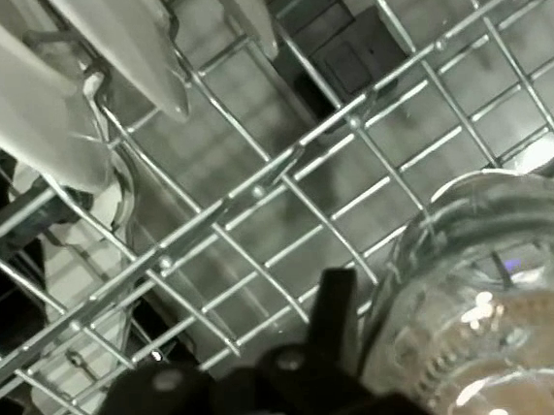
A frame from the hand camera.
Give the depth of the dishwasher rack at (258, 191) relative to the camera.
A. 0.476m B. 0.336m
B
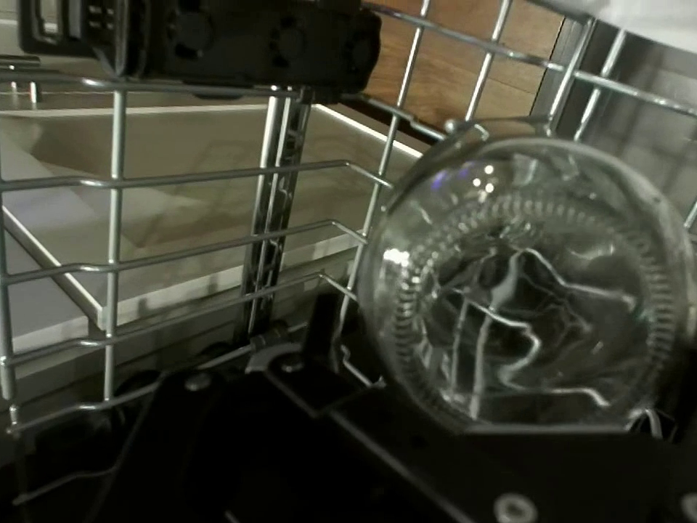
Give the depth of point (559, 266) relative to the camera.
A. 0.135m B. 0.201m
A
